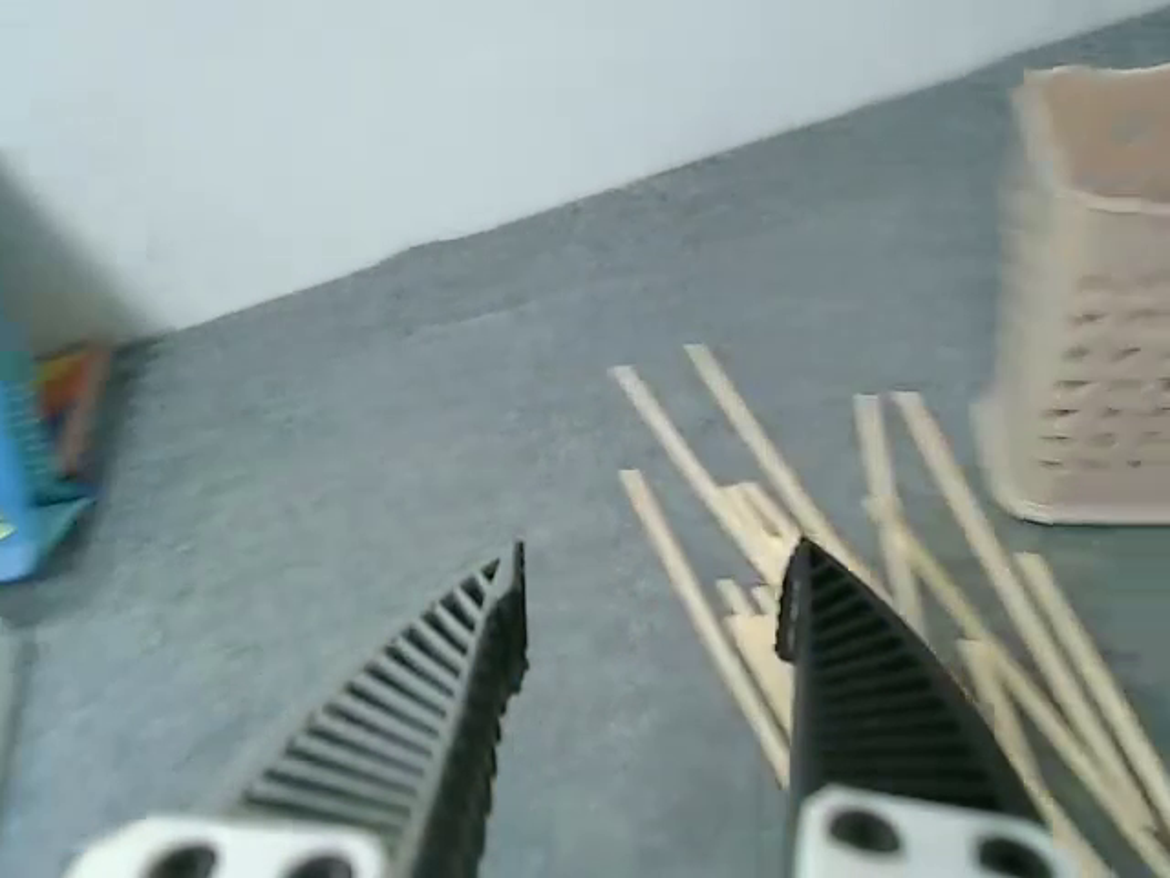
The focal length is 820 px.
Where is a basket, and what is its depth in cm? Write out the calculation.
Location: (1074, 410)
Edges: (1072, 68), (1072, 520)
Size in the image = 520 − 68 = 452 px
Physical size ≈ 17.1 cm
Distance from the camera = focal length × physical size ÷ size in the image = 820 × 17.1 ÷ 452 = 31.0 cm
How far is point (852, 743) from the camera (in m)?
0.087
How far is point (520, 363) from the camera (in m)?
0.481
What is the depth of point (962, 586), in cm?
33.8
